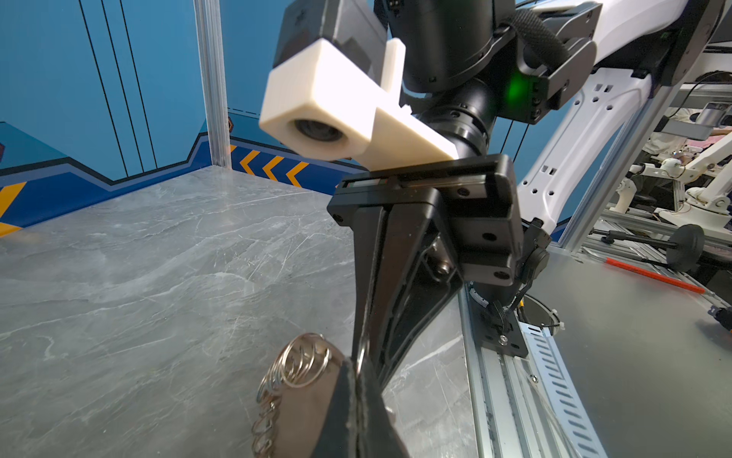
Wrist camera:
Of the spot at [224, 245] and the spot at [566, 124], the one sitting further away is the spot at [224, 245].
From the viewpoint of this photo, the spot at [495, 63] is 17.6 cm away.
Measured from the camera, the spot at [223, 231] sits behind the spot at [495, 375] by 17.1 cm.
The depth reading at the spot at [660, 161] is 101.2 cm.
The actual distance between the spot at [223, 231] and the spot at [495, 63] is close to 48.7 cm.
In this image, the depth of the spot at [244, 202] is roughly 60.0 cm.
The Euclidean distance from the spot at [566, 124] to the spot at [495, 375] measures 31.9 cm.
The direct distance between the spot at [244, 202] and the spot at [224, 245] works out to 16.7 cm.
